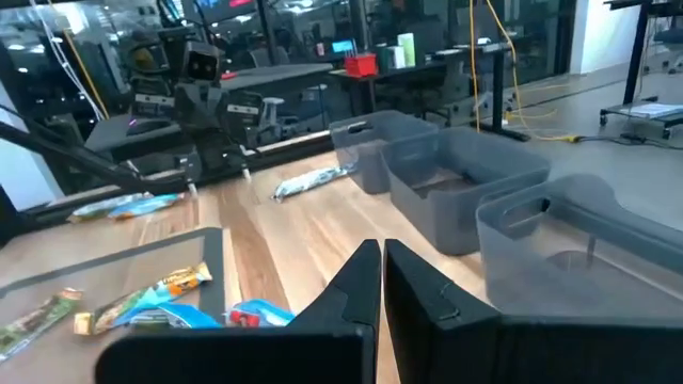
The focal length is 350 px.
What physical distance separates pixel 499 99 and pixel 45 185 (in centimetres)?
417.2

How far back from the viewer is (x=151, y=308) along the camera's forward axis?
0.352 m

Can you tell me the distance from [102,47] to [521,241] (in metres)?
3.640

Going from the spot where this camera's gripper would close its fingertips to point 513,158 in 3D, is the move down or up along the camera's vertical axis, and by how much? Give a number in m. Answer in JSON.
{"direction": "up", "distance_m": 0.061}

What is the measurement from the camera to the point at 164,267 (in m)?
0.447

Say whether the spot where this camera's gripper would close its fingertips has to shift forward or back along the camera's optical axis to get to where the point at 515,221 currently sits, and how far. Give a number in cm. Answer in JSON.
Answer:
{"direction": "forward", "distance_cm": 23.5}

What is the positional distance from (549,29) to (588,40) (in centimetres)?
53.1

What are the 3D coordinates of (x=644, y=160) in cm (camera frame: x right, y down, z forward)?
(208.7, -23.1, 240.3)

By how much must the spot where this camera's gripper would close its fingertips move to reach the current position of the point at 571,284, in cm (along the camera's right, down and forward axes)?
(13.0, 3.8, 10.5)

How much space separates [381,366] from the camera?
26.4 cm

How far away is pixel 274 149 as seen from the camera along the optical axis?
81.1cm

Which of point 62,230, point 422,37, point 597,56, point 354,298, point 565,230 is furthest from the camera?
point 597,56

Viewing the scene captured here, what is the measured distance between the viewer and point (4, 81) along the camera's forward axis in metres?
2.823

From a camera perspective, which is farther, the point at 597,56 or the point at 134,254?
the point at 597,56

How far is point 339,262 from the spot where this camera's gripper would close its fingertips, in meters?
0.293

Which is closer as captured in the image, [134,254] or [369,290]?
[369,290]

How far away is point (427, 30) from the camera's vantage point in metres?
3.342

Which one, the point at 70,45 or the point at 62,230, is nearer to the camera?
the point at 62,230

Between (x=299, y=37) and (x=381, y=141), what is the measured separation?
10.771ft

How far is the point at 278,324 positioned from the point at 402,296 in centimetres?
24.4

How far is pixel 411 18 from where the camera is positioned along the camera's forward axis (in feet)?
11.856

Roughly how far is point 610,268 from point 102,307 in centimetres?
51.0

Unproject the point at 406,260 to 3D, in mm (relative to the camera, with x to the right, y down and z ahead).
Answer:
(15, 17, 86)

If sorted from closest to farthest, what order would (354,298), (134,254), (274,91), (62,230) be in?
(354,298), (134,254), (62,230), (274,91)

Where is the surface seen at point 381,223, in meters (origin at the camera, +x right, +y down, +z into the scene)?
(0.047, 0.040, 0.462)

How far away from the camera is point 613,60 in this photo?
15.635 feet

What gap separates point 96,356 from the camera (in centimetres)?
31.9
